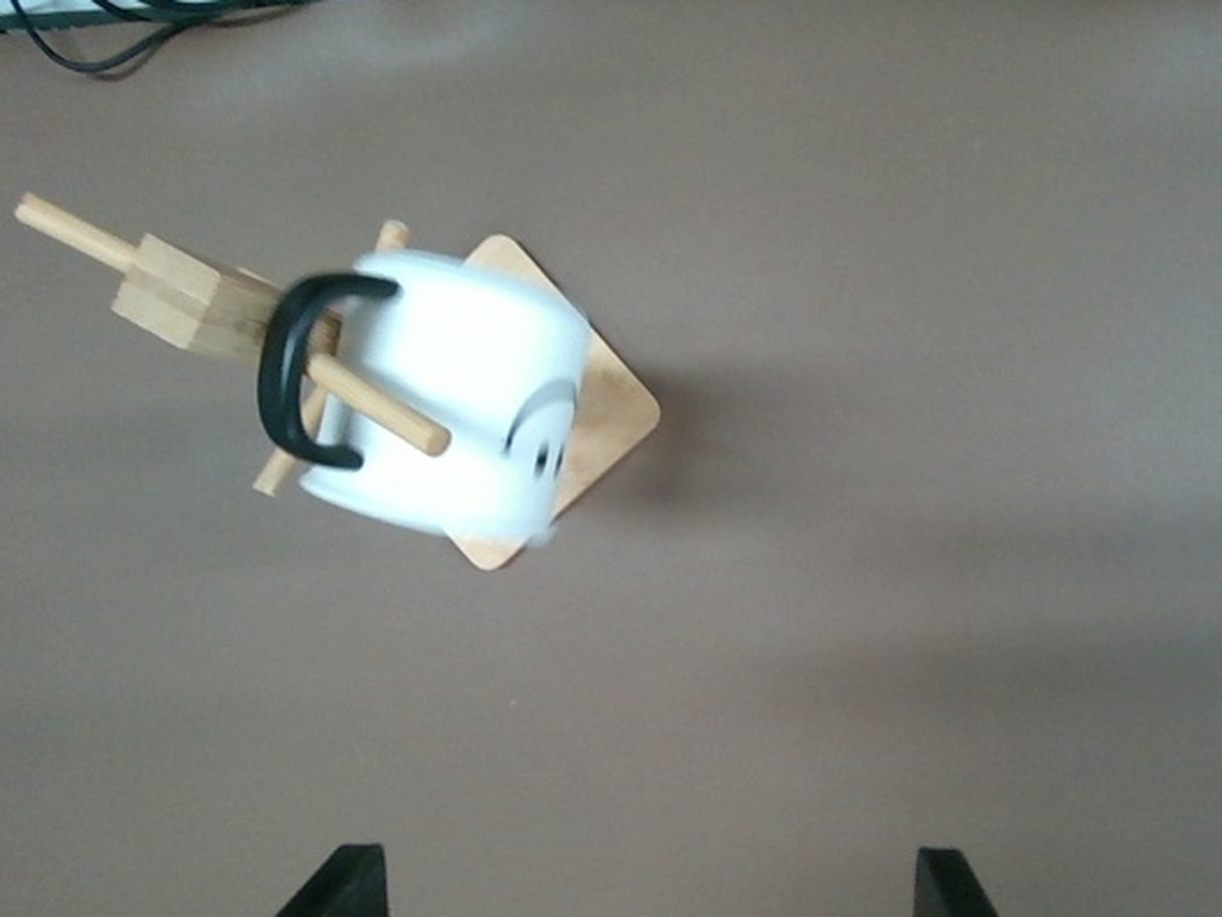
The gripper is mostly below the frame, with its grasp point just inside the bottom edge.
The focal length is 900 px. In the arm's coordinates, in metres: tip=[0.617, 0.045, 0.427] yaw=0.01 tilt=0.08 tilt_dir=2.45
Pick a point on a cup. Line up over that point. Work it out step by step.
Cup: at (477, 348)
Going straight down, the gripper lands at: (732, 624)
Gap right in the image ≈ -0.074 m
Gap up in the image ≈ 0.128 m
Image right, in the arm's axes = (cos(yaw), sin(yaw)) = (cos(0.01), sin(0.01)) = (1.000, 0.010)
Image up, in the arm's axes = (-sin(yaw), cos(yaw)) = (-0.010, 1.000)
Move = gap right · image right + gap up · image up = -0.074 · (1.000, 0.010) + 0.128 · (-0.010, 1.000) = (-0.075, 0.127) m
Goal = tip + move = (0.617, 0.045) + (-0.075, 0.127) = (0.542, 0.172) m
Length of the move = √((-0.075)² + 0.127²) = 0.147 m
Lined up before moving (within 0.02 m)? 0.147 ≥ 0.02, so no
